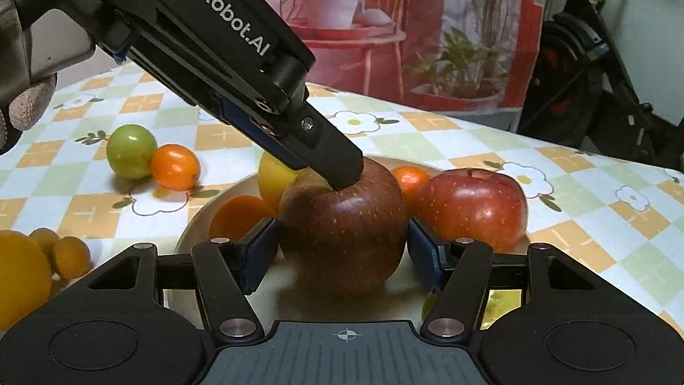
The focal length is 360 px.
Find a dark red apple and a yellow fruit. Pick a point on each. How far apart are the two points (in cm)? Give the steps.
Dark red apple: pixel (344, 240), depth ≈ 11.9 cm
Yellow fruit: pixel (273, 178), depth ≈ 19.9 cm
Gap across the image ≈ 4.2 cm
Depth gap = 19.9 − 11.9 = 8.0 cm
Straight-line distance = √(gap across the image² + depth gap²) = √(4.2² + 8.0²) = 9.0 cm
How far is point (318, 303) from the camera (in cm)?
16.8
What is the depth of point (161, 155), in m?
0.240
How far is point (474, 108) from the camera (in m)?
1.106
